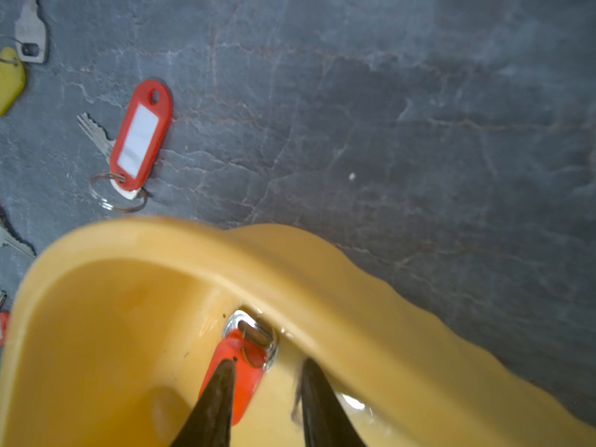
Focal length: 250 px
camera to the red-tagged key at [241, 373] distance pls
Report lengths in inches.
3.9 in or so.
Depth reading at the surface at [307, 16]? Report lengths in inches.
Roughly 3.3 in from the viewpoint.
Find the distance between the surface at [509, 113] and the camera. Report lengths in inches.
3.0 in or so.
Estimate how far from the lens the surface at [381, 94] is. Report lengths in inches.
About 3.2 in.
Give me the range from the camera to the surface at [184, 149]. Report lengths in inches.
Close to 4.1 in.
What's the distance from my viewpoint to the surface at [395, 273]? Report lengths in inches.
Somewhere near 3.5 in.
